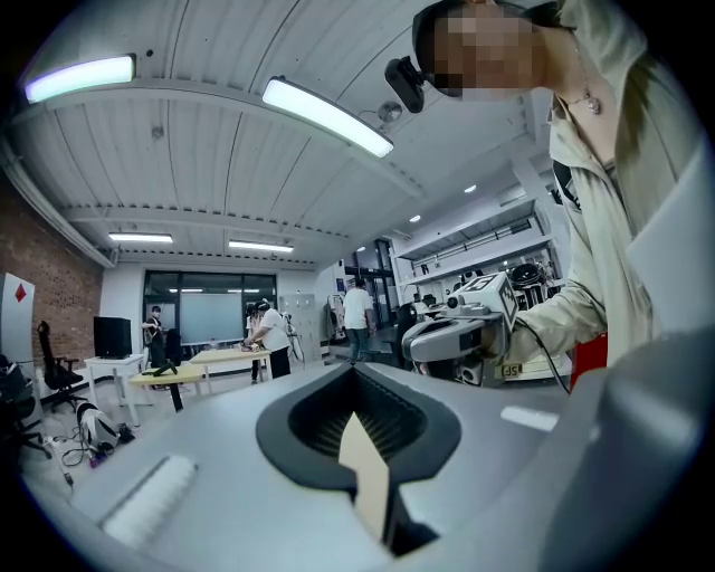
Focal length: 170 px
camera depth of point (248, 377) (centimetres) ... 318
point (279, 237) depth (centimetres) ... 344
point (286, 197) observed depth (centimetres) ... 229
shallower of point (296, 257) and point (427, 152) ... point (427, 152)
depth of point (302, 267) (centimetres) ... 512
point (202, 247) depth (from camera) (centimetres) ... 303
